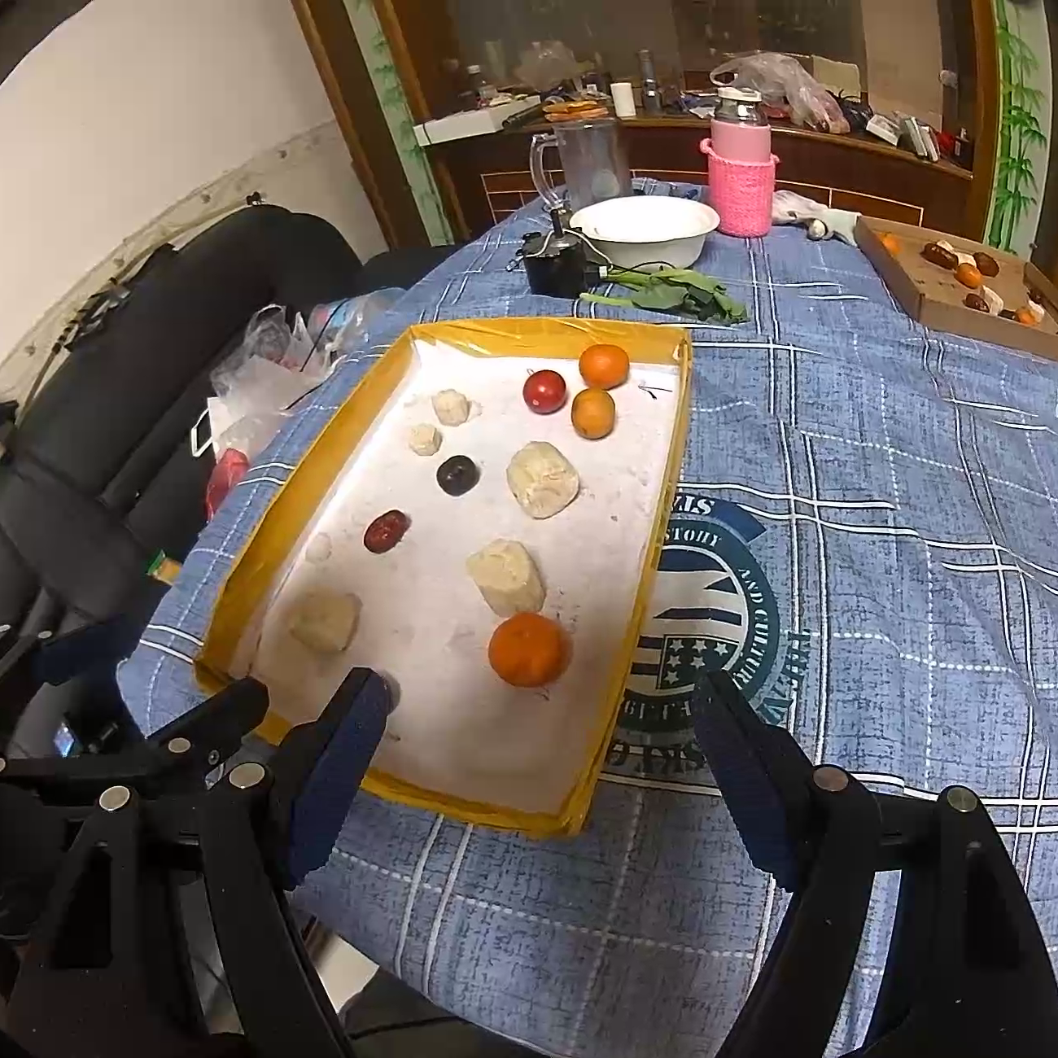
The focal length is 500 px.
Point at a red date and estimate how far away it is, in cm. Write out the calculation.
Pixel: (390, 526)
Opposite edges: (372, 551), (399, 510)
Apparent size = √((399 − 372)² + (551 − 510)²) = 49 px
Real size ≈ 3.0 cm
Depth = focal length × real size ÷ apparent size = 500 × 3.0 ÷ 49 = 30.6 cm
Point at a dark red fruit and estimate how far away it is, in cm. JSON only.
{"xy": [544, 391], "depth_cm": 32.3}
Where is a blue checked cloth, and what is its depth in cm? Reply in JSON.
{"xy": [928, 541], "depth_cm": 22.6}
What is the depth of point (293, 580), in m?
0.30
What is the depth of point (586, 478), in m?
0.30
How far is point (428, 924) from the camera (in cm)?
17.0
